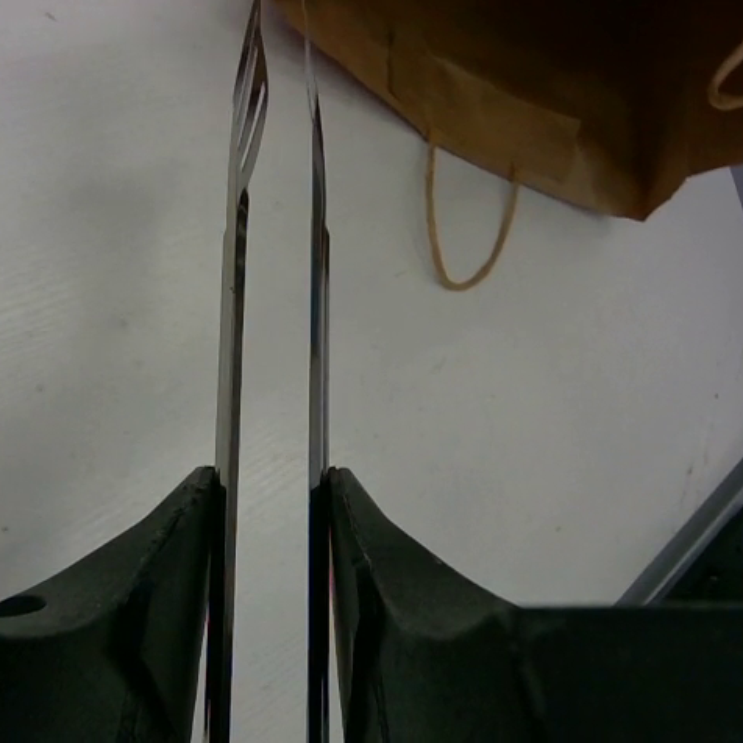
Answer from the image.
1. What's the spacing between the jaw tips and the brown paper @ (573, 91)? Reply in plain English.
Measured from the fingertips, the brown paper @ (573, 91) is 15.5 inches away.
